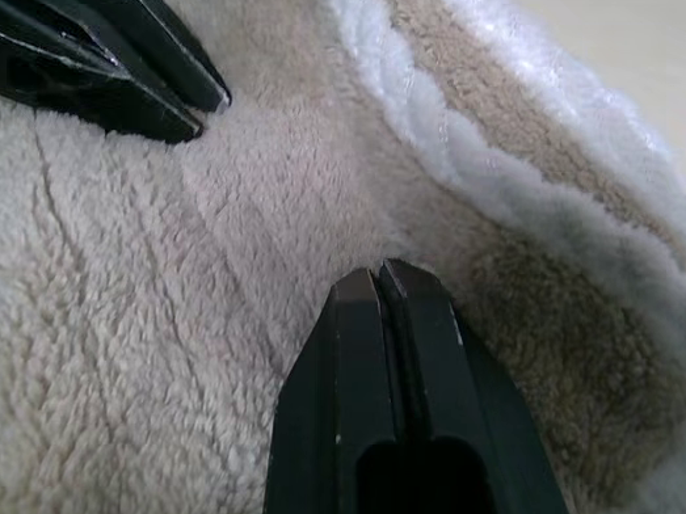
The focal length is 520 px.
I'd like to know which is nearer the camera: point [483, 81] or point [63, 413].
Answer: point [63, 413]
Tell me if point [377, 41] is beyond 20 centimeters from the camera. Reply YES or NO.
Answer: NO
Can you measure point [155, 384] to point [189, 25]?
Answer: ~8.7 centimeters
distance from camera to point [518, 315]?
Answer: ~8.2 centimeters
